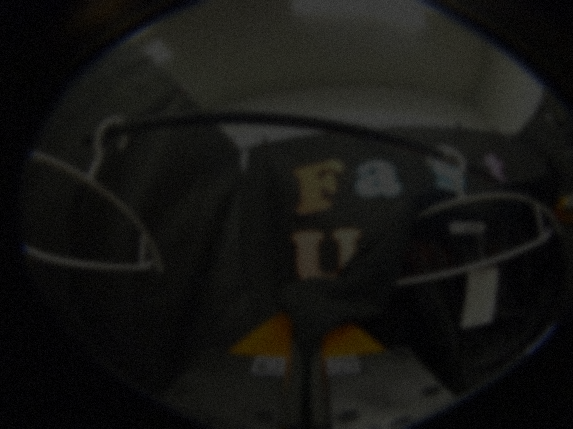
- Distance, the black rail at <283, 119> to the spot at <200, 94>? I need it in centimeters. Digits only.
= 224.6
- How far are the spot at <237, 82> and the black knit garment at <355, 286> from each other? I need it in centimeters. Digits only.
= 227.9
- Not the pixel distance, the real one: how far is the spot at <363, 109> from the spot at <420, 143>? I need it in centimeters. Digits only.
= 154.5
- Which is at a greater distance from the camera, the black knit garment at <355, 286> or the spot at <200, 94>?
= spot at <200, 94>
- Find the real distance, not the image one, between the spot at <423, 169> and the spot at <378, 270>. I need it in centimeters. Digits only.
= 93.2
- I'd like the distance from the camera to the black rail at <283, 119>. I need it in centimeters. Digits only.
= 17.2
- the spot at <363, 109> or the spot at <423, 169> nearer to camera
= spot at <423, 169>
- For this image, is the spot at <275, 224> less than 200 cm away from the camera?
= yes
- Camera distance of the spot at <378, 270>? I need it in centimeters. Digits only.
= 12.3
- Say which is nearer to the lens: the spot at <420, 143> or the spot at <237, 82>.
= spot at <420, 143>
